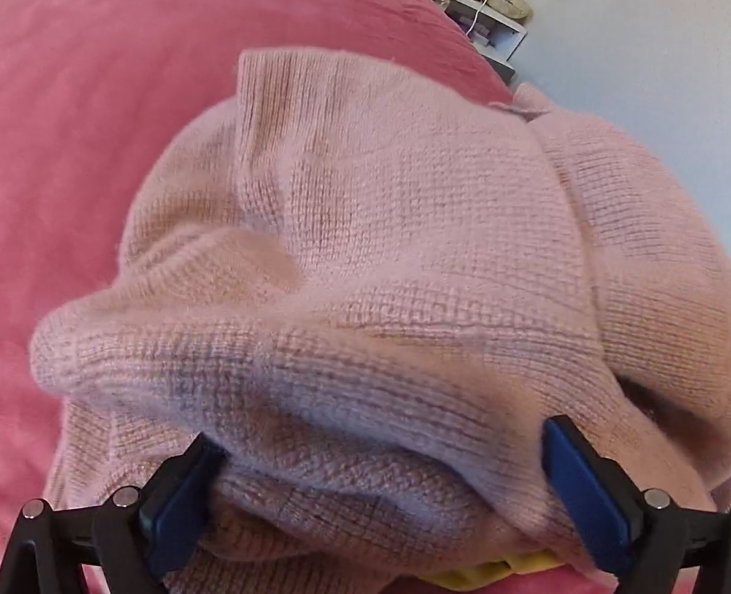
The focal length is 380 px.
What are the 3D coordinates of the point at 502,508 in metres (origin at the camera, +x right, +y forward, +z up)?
(0.036, 0.084, -0.056)

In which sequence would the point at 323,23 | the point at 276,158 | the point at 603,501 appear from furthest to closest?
the point at 323,23
the point at 276,158
the point at 603,501

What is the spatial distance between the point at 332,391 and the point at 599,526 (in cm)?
6.7

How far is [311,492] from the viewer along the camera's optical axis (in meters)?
0.080

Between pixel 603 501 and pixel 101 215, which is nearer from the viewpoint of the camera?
pixel 603 501

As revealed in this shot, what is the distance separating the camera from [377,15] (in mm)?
297

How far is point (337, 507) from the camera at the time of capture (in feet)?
0.262

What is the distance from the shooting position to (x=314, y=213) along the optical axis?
0.121m

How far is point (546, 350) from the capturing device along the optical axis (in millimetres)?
92

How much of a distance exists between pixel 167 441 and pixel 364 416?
55 mm

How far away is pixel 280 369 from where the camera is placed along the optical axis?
0.073 metres

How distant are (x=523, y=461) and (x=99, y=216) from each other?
0.159 metres

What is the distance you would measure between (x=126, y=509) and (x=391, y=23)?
0.400m

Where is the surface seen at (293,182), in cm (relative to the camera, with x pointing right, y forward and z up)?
(-2.5, 12.3, 3.9)

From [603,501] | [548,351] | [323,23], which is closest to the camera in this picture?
[603,501]

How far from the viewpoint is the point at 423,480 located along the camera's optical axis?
7.9cm

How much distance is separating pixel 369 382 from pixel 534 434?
0.049 m

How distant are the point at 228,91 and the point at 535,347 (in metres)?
0.184

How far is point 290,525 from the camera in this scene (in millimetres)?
77

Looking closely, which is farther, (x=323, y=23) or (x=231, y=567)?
(x=323, y=23)

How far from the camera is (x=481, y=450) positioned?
79mm

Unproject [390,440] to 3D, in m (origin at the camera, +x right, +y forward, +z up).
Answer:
(0.005, 0.079, -0.032)

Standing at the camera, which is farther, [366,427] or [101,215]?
[101,215]
